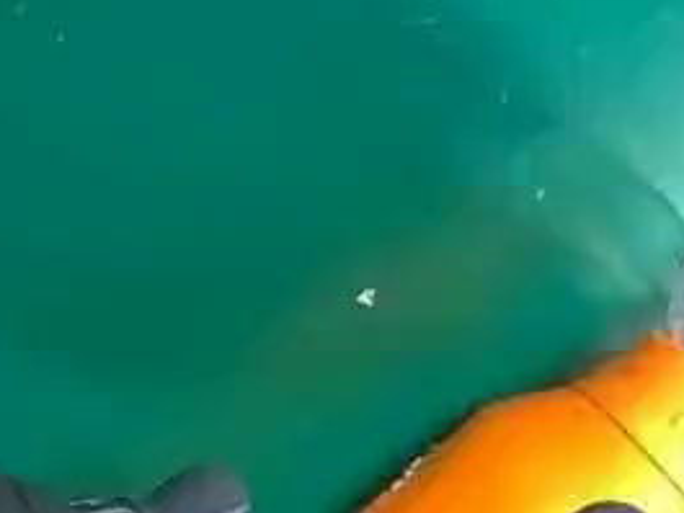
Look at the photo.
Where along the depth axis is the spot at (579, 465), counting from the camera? ~9.6 inches
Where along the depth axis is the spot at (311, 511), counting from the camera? ~10.5 inches
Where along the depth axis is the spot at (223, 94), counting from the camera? ~7.7 inches
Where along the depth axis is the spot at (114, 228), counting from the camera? ~7.8 inches
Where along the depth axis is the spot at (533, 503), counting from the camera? ~9.5 inches
